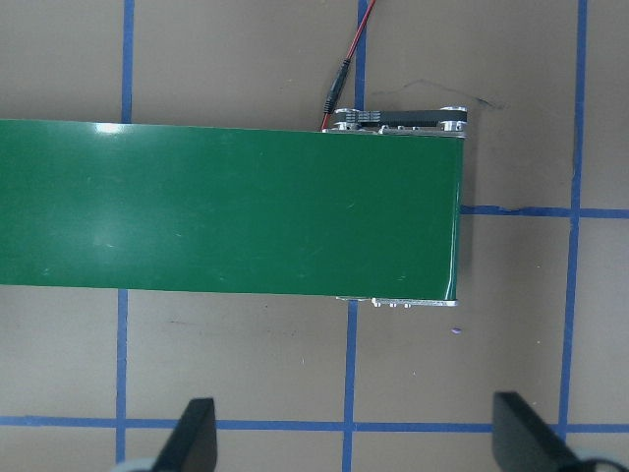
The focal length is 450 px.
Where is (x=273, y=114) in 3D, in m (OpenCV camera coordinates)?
(-0.047, -0.127, 0.478)

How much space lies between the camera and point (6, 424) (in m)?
0.484

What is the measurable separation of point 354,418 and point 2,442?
0.380 m

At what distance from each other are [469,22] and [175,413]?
522 millimetres

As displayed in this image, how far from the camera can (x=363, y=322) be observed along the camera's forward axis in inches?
19.33

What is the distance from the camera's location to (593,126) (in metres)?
0.489

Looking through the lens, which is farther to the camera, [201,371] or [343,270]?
[201,371]

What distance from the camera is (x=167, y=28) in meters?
0.470

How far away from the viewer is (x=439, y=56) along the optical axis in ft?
1.577

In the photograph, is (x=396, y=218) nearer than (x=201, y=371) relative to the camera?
Yes

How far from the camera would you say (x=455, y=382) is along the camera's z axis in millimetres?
497

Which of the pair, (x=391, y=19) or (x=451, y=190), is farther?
(x=391, y=19)

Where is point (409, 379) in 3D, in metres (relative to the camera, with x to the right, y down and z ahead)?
(0.099, 0.157, 0.495)

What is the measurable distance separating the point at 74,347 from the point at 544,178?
1.758 feet

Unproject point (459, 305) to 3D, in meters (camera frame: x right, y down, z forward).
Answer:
(0.153, 0.076, 0.494)

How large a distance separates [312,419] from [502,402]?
0.391 meters

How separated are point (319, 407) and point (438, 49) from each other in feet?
1.325

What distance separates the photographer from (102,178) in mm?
412

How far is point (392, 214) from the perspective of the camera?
0.421 m

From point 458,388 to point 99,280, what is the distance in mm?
384

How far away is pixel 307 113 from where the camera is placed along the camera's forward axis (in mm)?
479
